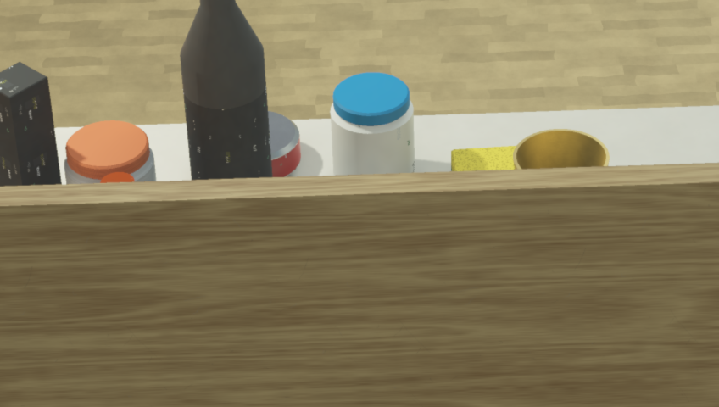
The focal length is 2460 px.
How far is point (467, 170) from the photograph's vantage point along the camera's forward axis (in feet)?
7.700

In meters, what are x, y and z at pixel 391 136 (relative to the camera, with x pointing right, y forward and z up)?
(0.030, 2.309, 0.063)

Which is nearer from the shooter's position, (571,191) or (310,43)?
(571,191)

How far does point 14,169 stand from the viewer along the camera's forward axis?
7.286 ft

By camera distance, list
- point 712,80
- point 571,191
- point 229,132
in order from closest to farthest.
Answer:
point 571,191, point 229,132, point 712,80

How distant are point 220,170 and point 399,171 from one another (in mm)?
182

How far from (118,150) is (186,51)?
0.108m

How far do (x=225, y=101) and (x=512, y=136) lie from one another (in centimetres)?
34.7

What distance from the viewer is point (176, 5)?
13.487 feet

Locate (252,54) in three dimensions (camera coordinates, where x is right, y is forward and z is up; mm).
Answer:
(-96, 2209, 133)

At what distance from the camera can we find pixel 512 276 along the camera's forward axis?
150.8 cm

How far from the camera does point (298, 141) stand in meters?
2.384

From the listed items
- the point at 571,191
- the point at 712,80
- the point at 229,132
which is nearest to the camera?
the point at 571,191

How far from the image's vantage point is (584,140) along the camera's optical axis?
7.391ft

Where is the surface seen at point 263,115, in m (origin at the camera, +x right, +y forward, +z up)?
(-0.088, 2.252, 0.080)

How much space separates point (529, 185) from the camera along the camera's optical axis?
147.1 cm

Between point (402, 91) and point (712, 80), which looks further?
point (712, 80)

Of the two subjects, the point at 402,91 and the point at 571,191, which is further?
the point at 402,91

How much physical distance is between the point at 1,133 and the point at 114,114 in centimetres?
165.3

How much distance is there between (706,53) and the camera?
12.920ft

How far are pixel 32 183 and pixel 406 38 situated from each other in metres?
1.827

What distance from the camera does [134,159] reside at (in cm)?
220.1

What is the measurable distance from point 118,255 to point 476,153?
0.913m
